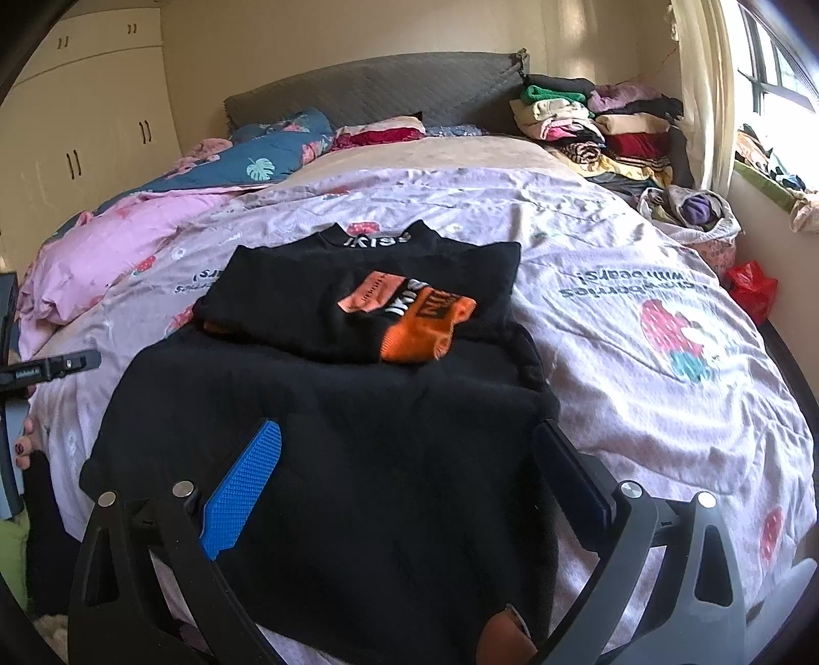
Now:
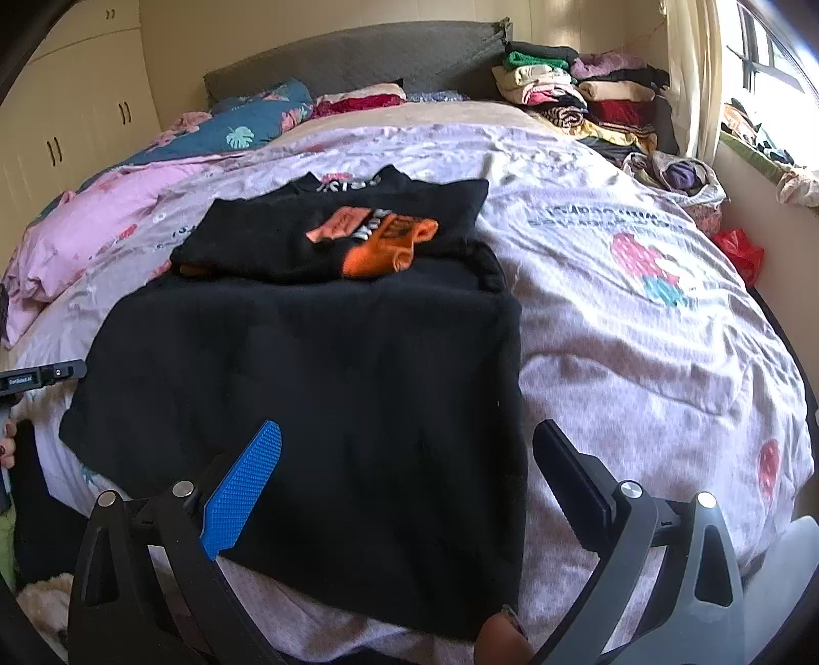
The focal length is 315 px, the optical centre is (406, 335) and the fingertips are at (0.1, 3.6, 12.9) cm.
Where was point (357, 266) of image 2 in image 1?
[395, 350]
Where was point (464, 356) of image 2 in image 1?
[505, 457]
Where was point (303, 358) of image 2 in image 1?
[347, 455]
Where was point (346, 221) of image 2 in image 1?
[378, 289]
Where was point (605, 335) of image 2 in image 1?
[635, 432]
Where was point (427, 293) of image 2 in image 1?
[468, 389]
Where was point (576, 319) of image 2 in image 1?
[610, 417]
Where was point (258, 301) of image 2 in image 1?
[295, 387]
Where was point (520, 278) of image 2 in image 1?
[557, 366]
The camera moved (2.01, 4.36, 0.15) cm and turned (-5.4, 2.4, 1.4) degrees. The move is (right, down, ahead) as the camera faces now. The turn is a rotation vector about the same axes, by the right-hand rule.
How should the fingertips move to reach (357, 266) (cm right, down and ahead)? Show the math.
Match in image 1: (395, 350)
Lens distortion: small
Corrected for the turn = (395, 350) rotated by (5.4, -2.4, -1.4) degrees = (382, 321)
Disparity in y = 321 - 266 = 55 px
Pixels from centre = 321 - 335 = -14 px
Depth = (focal length * move down - pixels from centre * move ahead) / disparity = (315 * 4.36 - (-14) * 0.15) / 55 = (1373.4 - (-2.1)) / 55 = 1375.5 / 55 = 25.0 cm
Right of the camera ≈ -4.0 cm
Down from the camera ≈ -5.6 cm
Offset = (right, down, depth) - fingertips = (-4.0, -5.6, 25.0) - (0.1, 3.6, 12.9) = (-4.1, -9.2, 12.1) cm
Between the fingers? no
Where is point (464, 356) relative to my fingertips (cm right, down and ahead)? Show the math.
Match in image 1: (505, 457)
Lens distortion: too large to triangulate
Depth ≈ 18.0 cm
Right of the camera = (x - centre x) * depth / focal length = (464 - 406) * 18.0 / 315 = 3.3 cm
Down from the camera = (y - centre y) * depth / focal length = (356 - 335) * 18.0 / 315 = 1.2 cm
Offset = (right, down, depth) - fingertips = (3.3, 1.2, 18.0) - (0.1, 3.6, 12.9) = (3.2, -2.4, 5.1) cm
Between the fingers? no
